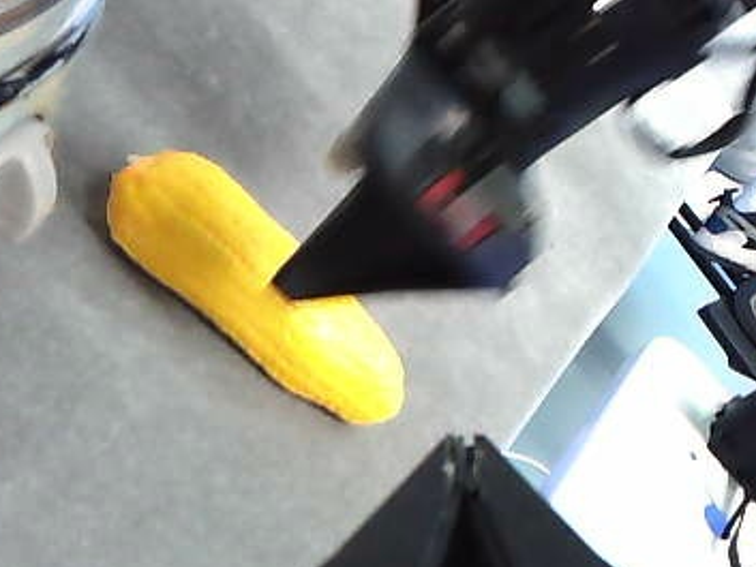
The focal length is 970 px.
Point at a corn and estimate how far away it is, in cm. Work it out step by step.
Position in the image: (178, 212)
Opposite edges: (128, 165), (386, 419)
Apparent span = sqrt((386 - 128)^2 + (419 - 165)^2) = 362 px
True span: about 13.5 cm
Distance = focal length * true span / apparent span = 970 * 13.5 / 362 = 36.2 cm
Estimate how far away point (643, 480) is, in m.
0.492
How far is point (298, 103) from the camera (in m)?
0.477
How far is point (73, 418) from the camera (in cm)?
31.2
